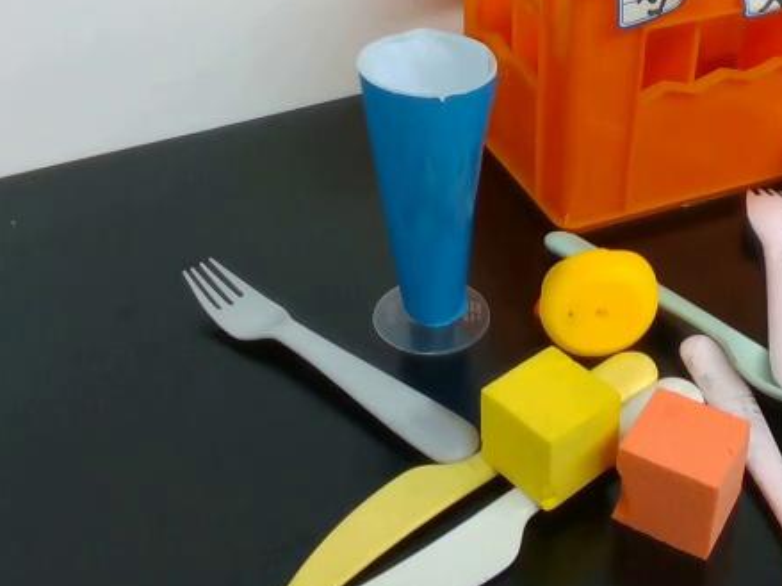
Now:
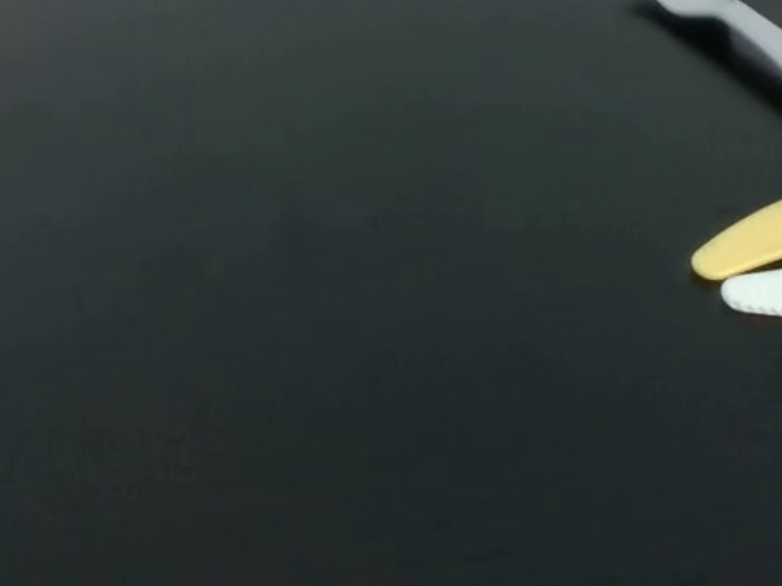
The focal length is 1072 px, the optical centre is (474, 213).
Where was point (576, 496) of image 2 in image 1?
out of view
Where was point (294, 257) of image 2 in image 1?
out of view
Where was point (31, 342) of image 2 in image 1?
out of view
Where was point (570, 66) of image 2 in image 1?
[153, 420]
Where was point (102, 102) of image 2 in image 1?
out of view
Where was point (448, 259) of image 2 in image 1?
out of view
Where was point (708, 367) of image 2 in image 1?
out of view
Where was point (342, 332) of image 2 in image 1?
out of view
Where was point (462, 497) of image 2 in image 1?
out of view
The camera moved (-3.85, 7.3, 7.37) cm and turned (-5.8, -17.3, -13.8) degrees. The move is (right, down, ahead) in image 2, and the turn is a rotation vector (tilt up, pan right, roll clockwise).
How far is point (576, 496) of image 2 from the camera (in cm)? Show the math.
In image 1: out of view, so can't triangulate
Depth ≈ 24.3 cm
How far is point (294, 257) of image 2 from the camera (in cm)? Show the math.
In image 1: out of view, so can't triangulate
Depth ≈ 30.3 cm
